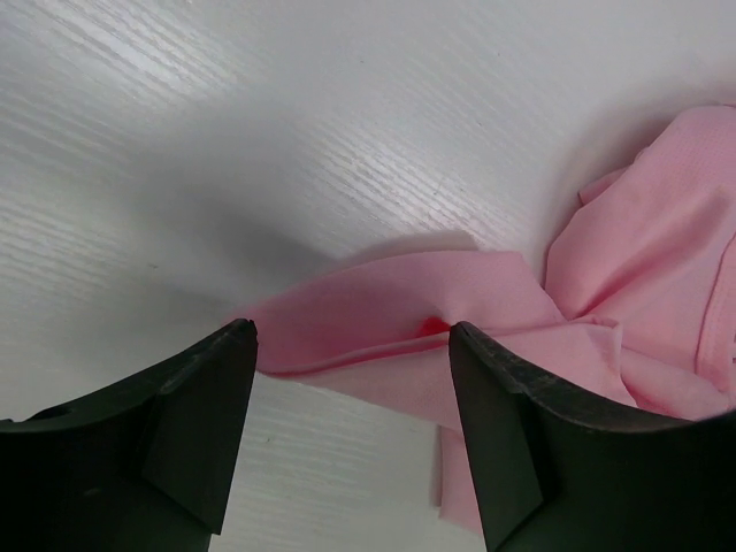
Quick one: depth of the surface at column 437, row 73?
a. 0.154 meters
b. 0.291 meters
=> a
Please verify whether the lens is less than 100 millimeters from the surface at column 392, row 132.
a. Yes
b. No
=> b
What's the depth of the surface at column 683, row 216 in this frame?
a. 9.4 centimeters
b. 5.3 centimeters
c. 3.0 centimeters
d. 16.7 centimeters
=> d
